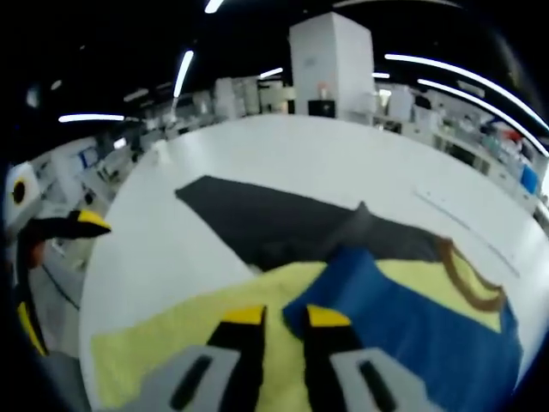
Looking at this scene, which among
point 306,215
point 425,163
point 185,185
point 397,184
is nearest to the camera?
point 306,215

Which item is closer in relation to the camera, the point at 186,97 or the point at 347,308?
the point at 347,308

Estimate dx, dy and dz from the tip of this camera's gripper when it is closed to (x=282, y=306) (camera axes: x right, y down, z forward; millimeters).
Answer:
(-11, 11, 4)

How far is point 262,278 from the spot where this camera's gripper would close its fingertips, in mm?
36

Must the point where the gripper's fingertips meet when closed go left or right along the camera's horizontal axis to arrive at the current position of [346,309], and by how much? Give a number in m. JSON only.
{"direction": "right", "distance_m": 0.038}

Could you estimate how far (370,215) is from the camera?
21.2 centimetres

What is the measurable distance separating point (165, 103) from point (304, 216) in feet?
20.720

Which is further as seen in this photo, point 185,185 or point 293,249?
point 185,185

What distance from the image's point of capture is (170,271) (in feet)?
0.546

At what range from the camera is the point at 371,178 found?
1.001 ft

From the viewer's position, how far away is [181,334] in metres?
0.112

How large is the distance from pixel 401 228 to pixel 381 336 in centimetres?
14.1

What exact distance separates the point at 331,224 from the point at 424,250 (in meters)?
0.119

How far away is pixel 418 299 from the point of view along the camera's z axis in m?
0.116

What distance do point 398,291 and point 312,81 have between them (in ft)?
9.850

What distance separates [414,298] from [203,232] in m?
0.245

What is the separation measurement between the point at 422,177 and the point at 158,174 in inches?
27.97

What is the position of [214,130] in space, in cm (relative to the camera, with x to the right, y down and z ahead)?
(-43.8, -59.8, 100.2)

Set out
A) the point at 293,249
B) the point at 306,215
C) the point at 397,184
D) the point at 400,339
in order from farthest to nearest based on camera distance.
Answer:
the point at 397,184 → the point at 306,215 → the point at 293,249 → the point at 400,339

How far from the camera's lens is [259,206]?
24.8 cm

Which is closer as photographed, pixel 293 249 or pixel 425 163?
pixel 293 249

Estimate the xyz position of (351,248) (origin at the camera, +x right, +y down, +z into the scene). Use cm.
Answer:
(6.5, 2.4, 15.9)

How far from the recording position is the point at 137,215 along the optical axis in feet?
0.878

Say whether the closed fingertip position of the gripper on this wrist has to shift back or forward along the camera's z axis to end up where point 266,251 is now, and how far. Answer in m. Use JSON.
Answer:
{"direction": "forward", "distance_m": 0.044}

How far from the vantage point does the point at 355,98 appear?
2086mm

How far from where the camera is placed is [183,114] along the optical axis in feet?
13.662

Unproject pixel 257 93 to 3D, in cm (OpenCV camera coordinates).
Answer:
(-77.7, -422.5, 472.3)
